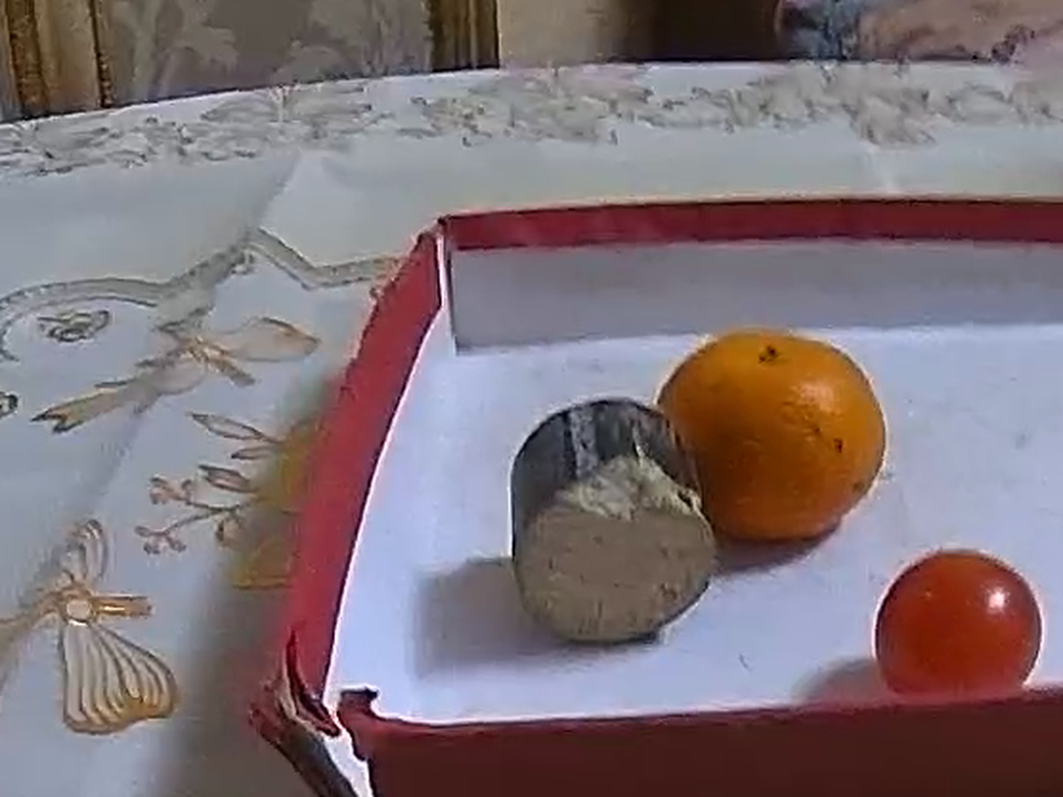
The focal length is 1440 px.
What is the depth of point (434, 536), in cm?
27.2
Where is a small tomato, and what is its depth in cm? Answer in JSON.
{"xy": [956, 620], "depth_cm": 22.1}
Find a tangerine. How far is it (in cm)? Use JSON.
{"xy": [773, 436], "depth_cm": 25.9}
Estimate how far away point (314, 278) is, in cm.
38.1
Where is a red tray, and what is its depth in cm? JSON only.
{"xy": [951, 769], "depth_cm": 19.3}
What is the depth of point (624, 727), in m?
0.18
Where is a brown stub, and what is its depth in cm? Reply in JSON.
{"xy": [614, 549], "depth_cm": 23.3}
